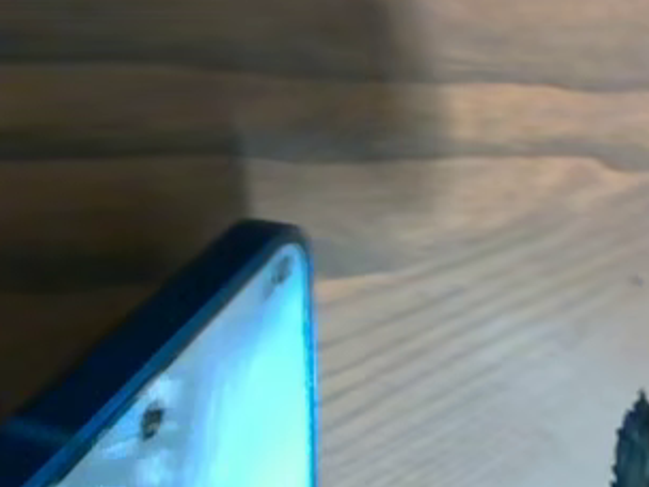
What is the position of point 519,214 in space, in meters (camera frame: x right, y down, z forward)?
(0.042, -0.006, 0.148)

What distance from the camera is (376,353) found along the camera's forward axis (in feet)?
0.434

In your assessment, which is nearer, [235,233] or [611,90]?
[235,233]

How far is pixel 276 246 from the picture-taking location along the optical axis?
0.316 ft

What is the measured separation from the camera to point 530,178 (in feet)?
0.481

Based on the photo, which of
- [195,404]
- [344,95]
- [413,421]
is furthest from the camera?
[413,421]

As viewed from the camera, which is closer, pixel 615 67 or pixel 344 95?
pixel 344 95

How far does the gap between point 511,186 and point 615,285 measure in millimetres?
62

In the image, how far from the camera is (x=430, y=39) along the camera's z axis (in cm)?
11.7

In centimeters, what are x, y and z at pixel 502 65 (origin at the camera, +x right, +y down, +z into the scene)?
(3.5, -3.5, 13.1)

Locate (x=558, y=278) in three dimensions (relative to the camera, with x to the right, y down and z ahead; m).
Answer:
(0.056, 0.008, 0.165)

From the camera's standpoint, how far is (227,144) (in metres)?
0.100

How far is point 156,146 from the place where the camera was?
3.67 inches

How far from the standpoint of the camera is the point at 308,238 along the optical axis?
0.113 m

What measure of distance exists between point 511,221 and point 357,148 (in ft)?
0.159

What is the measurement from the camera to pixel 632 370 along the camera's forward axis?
0.207m

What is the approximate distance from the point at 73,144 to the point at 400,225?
6.0 cm

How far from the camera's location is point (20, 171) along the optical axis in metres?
0.084

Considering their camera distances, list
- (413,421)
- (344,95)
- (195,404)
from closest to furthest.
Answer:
(195,404) → (344,95) → (413,421)

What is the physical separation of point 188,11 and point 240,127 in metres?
0.018

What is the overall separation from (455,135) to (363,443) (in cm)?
6.2

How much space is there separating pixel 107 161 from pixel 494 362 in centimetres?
10.2

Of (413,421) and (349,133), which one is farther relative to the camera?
(413,421)
